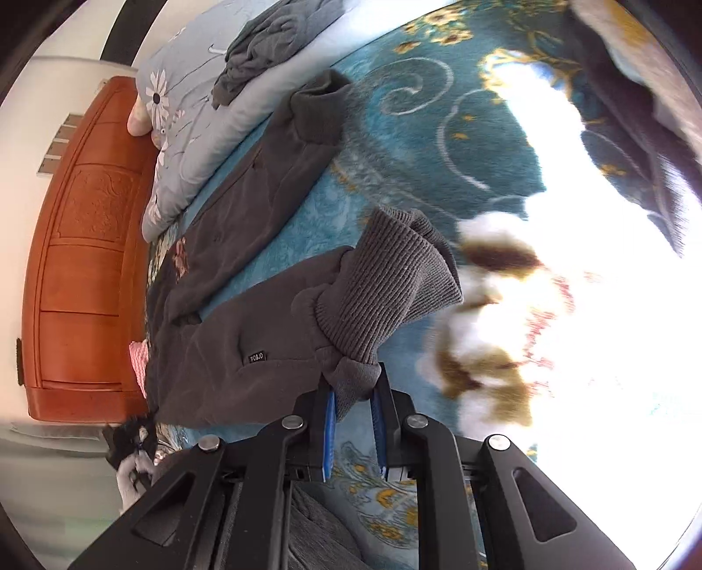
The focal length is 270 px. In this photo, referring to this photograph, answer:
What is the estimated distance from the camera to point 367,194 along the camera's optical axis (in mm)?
215

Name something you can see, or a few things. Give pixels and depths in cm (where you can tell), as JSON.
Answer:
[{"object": "grey flowered pillow", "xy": [188, 123], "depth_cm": 55.8}, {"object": "blue floral blanket", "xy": [417, 144], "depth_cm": 18.7}, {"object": "orange wooden headboard", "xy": [84, 244]}, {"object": "crumpled grey garment", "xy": [266, 43]}]

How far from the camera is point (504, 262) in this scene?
0.466ft

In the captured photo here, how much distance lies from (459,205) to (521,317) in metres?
0.084

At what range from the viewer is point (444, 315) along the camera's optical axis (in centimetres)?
16.3

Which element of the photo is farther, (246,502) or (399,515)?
(399,515)

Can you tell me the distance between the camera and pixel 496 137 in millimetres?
145

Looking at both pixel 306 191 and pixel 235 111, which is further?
pixel 235 111

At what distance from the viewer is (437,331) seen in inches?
6.48

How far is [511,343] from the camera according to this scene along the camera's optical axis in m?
0.135

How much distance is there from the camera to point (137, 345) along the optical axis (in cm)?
80.7

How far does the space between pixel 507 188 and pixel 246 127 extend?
43.5 cm

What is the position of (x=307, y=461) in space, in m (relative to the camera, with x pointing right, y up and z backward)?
(-0.012, -0.044, -0.064)

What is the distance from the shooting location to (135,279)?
0.834 metres

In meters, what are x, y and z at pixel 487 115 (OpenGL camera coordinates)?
(0.105, 0.142, -0.148)

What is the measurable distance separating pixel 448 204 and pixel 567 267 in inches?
3.56

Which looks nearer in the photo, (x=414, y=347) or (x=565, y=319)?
(x=565, y=319)

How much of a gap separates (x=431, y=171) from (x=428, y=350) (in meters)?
0.130
